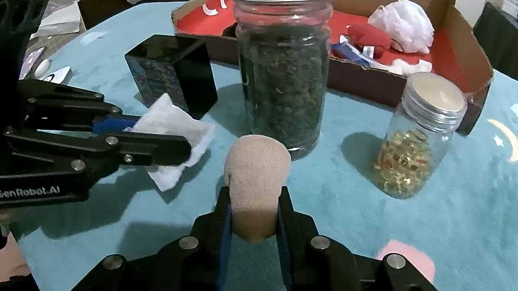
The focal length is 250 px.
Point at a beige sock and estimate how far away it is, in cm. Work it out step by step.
Position in the image: (257, 163)
Edges: (241, 237), (264, 136)
Size in pixels = √((264 − 241)² + (237 − 136)²) = 104 px
Real size ≈ 4.7 cm
Distance from the camera = focal length × real size ÷ size in pixels = 250 × 4.7 ÷ 104 = 11.3 cm
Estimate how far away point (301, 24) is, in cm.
11.2
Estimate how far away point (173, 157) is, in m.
0.143
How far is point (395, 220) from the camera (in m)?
0.136
